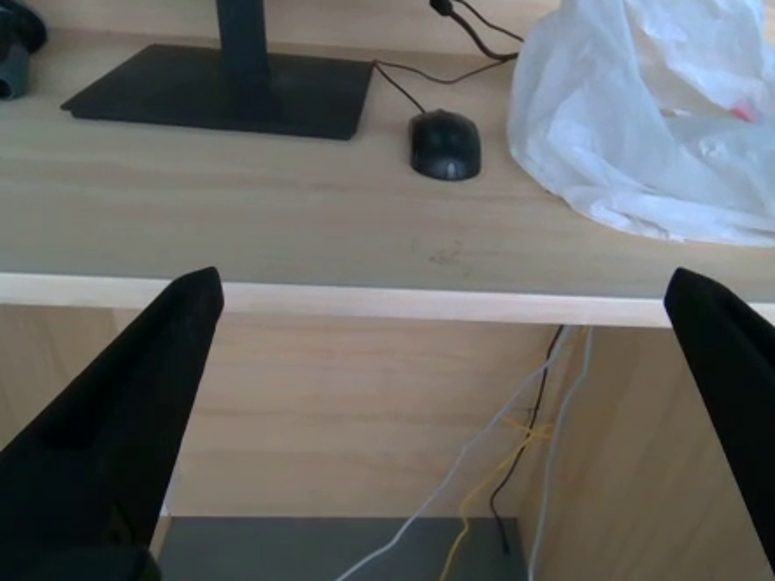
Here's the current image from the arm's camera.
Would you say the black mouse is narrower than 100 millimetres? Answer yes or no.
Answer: yes
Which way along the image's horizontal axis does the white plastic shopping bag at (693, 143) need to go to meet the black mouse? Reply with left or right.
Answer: left
